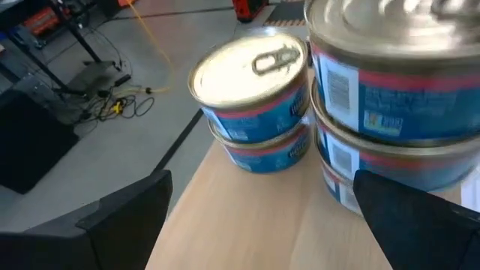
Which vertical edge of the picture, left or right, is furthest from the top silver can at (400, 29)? Left
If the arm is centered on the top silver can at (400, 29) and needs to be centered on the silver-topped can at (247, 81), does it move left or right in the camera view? Left
